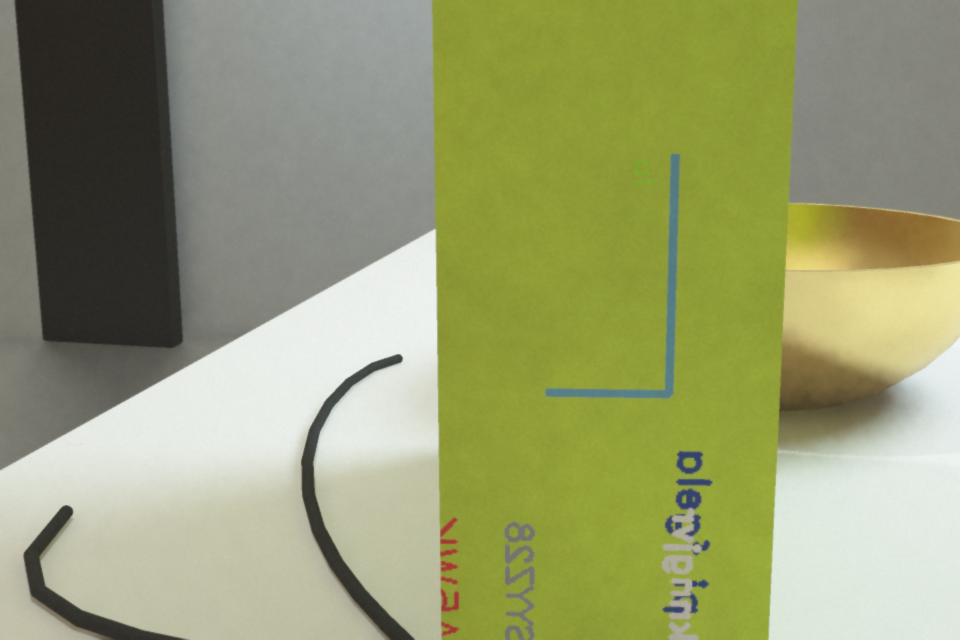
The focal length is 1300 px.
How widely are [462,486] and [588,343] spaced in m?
0.04

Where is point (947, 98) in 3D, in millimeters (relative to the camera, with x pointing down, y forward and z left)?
(-633, 3712, -1335)

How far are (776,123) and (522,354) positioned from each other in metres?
0.06

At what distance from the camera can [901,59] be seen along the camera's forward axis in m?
3.67

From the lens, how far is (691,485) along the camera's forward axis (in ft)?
0.82

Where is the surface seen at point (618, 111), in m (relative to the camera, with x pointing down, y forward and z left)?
(-0.038, 0.234, -0.025)

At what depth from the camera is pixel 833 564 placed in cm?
34.0

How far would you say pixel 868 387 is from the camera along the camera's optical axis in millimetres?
457

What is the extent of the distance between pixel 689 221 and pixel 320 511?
175mm

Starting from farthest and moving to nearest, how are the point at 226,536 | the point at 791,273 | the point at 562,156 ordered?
the point at 791,273 → the point at 226,536 → the point at 562,156

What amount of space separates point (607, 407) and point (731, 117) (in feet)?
0.19

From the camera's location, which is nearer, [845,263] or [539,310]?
[539,310]

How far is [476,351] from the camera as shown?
24.6 centimetres

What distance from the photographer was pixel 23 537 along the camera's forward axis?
0.36 metres

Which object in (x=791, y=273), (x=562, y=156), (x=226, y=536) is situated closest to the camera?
(x=562, y=156)

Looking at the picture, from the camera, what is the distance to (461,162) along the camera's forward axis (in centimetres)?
23.9

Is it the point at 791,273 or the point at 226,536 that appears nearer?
the point at 226,536

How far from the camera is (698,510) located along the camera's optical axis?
250 mm

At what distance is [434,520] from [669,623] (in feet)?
0.42

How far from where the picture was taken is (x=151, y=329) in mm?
3400

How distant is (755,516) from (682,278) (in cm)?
4.9

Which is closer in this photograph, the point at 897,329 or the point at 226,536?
the point at 226,536

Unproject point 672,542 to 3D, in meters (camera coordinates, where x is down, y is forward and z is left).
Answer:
(0.043, 0.252, -0.037)
